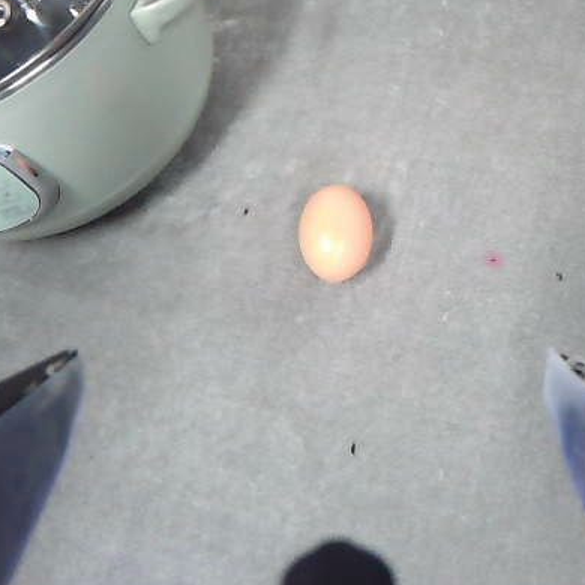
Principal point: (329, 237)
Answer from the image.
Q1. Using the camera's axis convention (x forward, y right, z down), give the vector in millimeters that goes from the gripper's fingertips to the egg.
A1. 240, 4, -31

